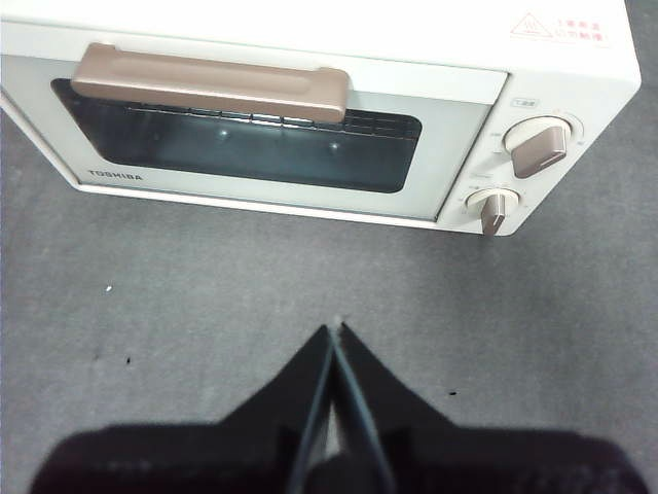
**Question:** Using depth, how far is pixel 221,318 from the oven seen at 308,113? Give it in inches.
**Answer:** About 8.0 inches

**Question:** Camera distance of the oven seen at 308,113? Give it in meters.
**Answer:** About 0.225 meters

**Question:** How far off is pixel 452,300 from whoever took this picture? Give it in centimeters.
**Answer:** About 38.5 centimeters

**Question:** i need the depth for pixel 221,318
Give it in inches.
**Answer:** About 14.5 inches

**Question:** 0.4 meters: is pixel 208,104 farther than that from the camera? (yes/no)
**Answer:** No

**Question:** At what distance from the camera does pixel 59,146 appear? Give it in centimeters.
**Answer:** About 32.5 centimeters

